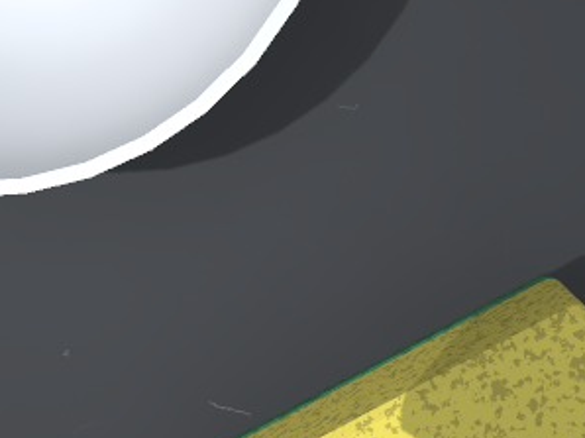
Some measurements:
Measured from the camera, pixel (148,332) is 0.223 m away.
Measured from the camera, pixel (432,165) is 0.211 m away.
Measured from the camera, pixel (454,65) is 0.208 m away.
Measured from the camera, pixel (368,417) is 0.179 m away.
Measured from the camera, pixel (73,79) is 0.207 m away.
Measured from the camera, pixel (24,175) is 0.180 m away.
